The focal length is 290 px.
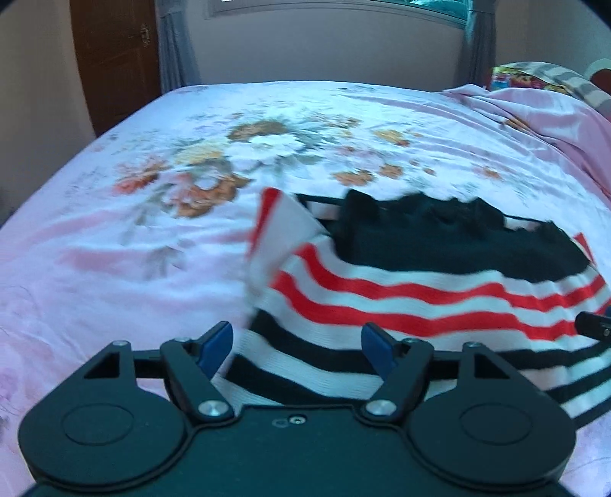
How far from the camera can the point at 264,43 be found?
1347 mm

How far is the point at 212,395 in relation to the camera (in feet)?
0.21

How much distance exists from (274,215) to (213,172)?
21.4 centimetres

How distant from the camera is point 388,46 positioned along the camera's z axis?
1277 mm

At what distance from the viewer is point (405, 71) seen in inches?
53.60

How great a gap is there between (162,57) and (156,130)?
126.2 centimetres

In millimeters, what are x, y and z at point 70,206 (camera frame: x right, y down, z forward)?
(-400, -93, 378)

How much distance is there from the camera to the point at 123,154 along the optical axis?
1.660 feet

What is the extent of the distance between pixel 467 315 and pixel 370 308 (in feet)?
0.25

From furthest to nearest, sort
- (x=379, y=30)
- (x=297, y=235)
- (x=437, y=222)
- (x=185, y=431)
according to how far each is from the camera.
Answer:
(x=379, y=30), (x=437, y=222), (x=297, y=235), (x=185, y=431)

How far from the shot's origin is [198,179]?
1.295 feet

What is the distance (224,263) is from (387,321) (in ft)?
0.54

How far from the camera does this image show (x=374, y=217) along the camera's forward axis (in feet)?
0.96

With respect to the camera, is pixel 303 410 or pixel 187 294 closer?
pixel 303 410

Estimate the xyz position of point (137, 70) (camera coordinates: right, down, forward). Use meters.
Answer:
(-1.113, -1.311, 1.424)

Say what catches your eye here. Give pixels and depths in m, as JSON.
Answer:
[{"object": "pink floral sheet", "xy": [191, 172], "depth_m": 0.410}, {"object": "garment", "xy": [420, 298], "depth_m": 0.209}, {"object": "brown door", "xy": [114, 57], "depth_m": 1.341}]

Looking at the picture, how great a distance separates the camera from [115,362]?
8.0 cm

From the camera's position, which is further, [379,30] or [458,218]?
[379,30]
